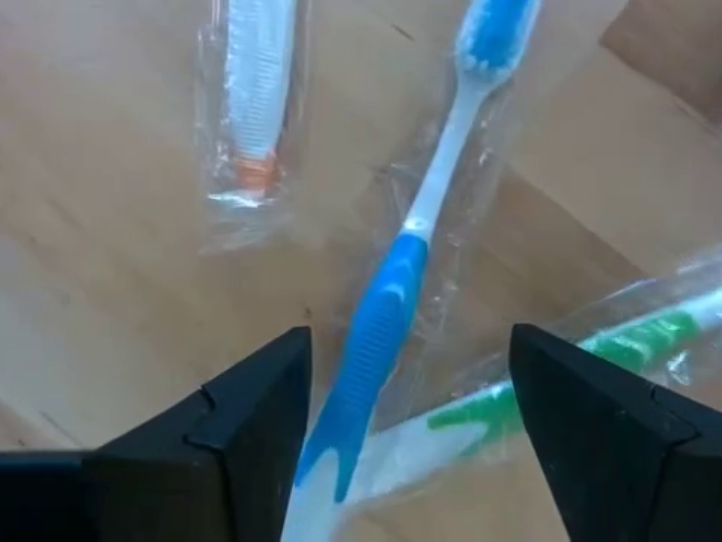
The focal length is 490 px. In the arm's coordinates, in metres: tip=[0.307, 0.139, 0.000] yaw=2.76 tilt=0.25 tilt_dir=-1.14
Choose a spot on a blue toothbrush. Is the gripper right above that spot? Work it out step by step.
Blue toothbrush: at (402, 271)
Going straight down, the gripper lands at: (425, 342)
Error right in the picture ≈ -0.005 m
Error up in the picture ≈ 0.017 m
Picture right, in the arm's axes = (cos(yaw), sin(yaw)) = (cos(2.76), sin(2.76)) = (-0.928, 0.372)
Picture up, in the arm's axes = (-sin(yaw), cos(yaw)) = (-0.372, -0.928)
Move = error right × picture right + error up × picture up = -0.005 × (-0.928, 0.372) + 0.017 × (-0.372, -0.928) = (-0.002, -0.018) m
New position = tip + move = (0.307, 0.139) + (-0.002, -0.018) = (0.305, 0.121) m
Distance to move = √((-0.002)² + (-0.018)²) = 0.018 m
Lined up (within 0.02 m)? 0.018 < 0.02, so yes
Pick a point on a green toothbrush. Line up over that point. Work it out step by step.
Green toothbrush: at (637, 347)
Going straight down, the gripper lands at: (425, 342)
Error right in the picture ≈ 0.045 m
Error up in the picture ≈ 0.002 m
Picture right, in the arm's axes = (cos(yaw), sin(yaw)) = (cos(2.76), sin(2.76)) = (-0.928, 0.372)
Picture up, in the arm's axes = (-sin(yaw), cos(yaw)) = (-0.372, -0.928)
Move = error right × picture right + error up × picture up = 0.045 × (-0.928, 0.372) + 0.002 × (-0.372, -0.928) = (-0.043, 0.015) m
New position = tip + move = (0.307, 0.139) + (-0.043, 0.015) = (0.264, 0.154) m
Distance to move = √((-0.043)² + 0.015²) = 0.046 m
Lined up already (within 0.02 m)? 0.046 ≥ 0.02, so no
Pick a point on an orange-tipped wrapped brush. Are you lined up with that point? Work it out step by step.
Orange-tipped wrapped brush: at (247, 104)
Going straight down, the gripper lands at: (425, 342)
Error right in the picture ≈ -0.040 m
Error up in the picture ≈ 0.053 m
Picture right, in the arm's axes = (cos(yaw), sin(yaw)) = (cos(2.76), sin(2.76)) = (-0.928, 0.372)
Picture up, in the arm's axes = (-sin(yaw), cos(yaw)) = (-0.372, -0.928)
Move = error right × picture right + error up × picture up = -0.040 × (-0.928, 0.372) + 0.053 × (-0.372, -0.928) = (0.017, -0.064) m
New position = tip + move = (0.307, 0.139) + (0.017, -0.064) = (0.324, 0.075) m
Distance to move = √(0.017² + (-0.064)²) = 0.066 m
Lined up (within 0.02 m)? 0.066 ≥ 0.02, so no
